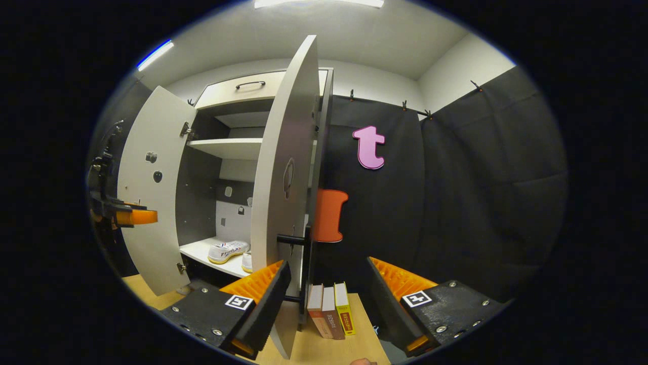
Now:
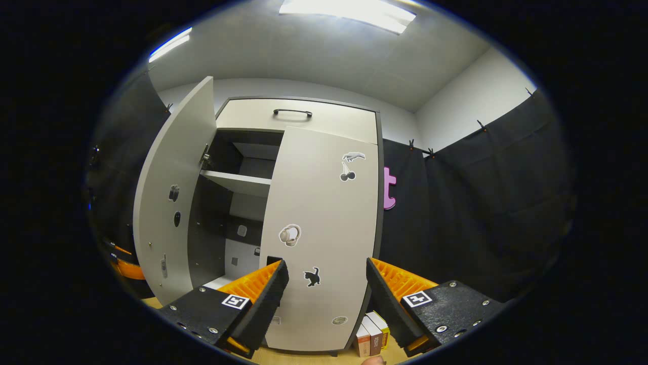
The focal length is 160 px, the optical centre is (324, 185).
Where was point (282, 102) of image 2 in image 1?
[247, 77]
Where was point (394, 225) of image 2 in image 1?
[382, 187]
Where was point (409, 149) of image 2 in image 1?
[401, 110]
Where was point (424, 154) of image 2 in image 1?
[420, 115]
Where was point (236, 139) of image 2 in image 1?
[216, 113]
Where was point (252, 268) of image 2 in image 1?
[237, 228]
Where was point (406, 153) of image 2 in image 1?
[397, 114]
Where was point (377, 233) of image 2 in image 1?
[316, 180]
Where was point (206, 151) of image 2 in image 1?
[187, 126]
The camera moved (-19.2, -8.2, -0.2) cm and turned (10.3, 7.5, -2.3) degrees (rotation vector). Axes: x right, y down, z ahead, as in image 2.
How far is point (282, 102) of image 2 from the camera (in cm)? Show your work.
Same point in image 1: (247, 77)
Lens distortion: too large to triangulate
Depth by eye ≈ 45.8 cm
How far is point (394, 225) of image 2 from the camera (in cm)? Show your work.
Same point in image 1: (382, 187)
Lens distortion: too large to triangulate
Depth by eye ≈ 77.7 cm
